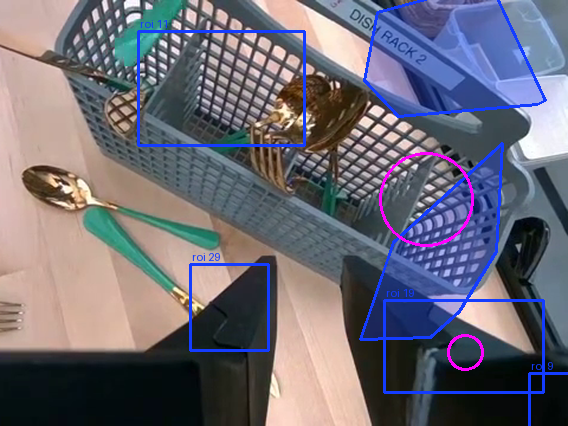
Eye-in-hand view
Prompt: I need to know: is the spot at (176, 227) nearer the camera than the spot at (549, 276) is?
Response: yes

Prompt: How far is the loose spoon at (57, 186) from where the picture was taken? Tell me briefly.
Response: Looks like 32.0 cm.

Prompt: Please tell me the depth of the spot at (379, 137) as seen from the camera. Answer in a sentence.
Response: It's about 29.3 cm away.

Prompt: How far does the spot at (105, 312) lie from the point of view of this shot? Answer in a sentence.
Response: The camera is 31.6 cm from the spot at (105, 312).

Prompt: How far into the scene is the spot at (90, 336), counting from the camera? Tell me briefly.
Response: Roughly 30.8 cm.

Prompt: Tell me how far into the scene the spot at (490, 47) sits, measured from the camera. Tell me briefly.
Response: Estimated at 162.6 cm.

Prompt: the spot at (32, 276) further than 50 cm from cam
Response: no

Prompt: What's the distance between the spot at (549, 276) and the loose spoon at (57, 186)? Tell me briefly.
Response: About 179.4 cm apart.

